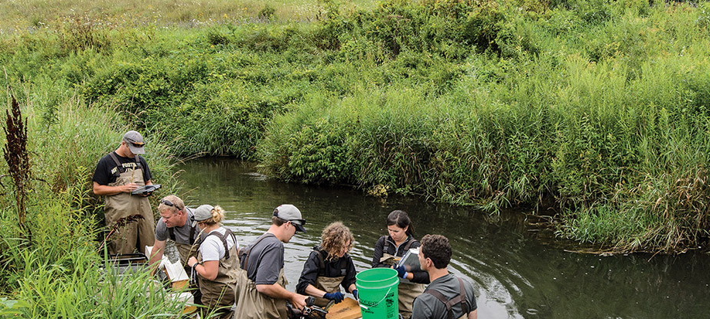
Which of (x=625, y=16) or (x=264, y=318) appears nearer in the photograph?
(x=264, y=318)

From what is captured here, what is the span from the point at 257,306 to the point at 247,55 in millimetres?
17852

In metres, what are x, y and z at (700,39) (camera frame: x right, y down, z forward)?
(9.02, -3.14, 14.14)

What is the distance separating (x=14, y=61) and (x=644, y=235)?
23.4 meters

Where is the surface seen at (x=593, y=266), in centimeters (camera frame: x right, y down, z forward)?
(379, 169, 862)

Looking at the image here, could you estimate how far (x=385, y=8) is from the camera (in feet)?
70.9

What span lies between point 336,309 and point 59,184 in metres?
4.46

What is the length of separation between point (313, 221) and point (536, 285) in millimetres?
4921

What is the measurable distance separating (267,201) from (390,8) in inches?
448

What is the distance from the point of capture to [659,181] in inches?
357

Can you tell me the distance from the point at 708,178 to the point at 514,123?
386cm

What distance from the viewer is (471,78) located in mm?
15294

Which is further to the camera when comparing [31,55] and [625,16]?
[31,55]

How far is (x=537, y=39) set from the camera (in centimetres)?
1689

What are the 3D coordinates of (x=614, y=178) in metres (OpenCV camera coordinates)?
(4.76, 0.35, 9.97)

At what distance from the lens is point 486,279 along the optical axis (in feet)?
27.5

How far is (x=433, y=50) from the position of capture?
19148 millimetres

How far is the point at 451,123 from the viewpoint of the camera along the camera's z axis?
12.4 m

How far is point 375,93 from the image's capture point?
50.3 feet

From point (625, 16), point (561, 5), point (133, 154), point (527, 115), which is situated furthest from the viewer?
point (561, 5)

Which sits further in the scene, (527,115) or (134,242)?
(527,115)

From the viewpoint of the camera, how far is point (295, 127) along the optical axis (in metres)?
15.0

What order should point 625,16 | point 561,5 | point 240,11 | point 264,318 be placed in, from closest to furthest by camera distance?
point 264,318
point 625,16
point 561,5
point 240,11
